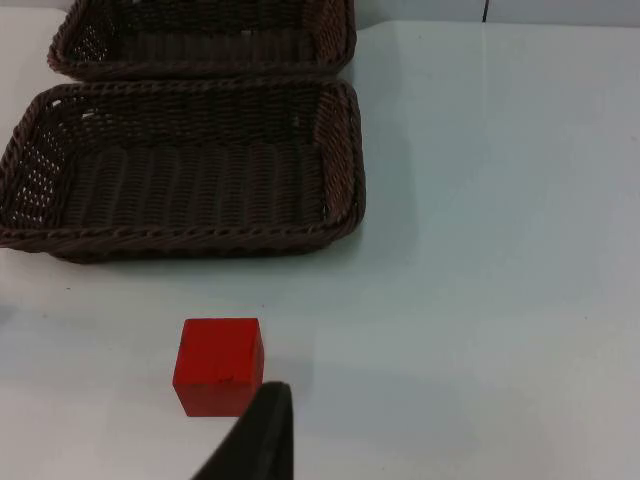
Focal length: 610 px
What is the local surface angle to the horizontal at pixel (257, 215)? 1°
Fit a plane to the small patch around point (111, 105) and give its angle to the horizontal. 74°
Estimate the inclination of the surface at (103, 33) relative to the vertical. 15°
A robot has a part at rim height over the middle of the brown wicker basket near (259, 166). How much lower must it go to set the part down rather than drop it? 50mm
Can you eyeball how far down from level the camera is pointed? 49°
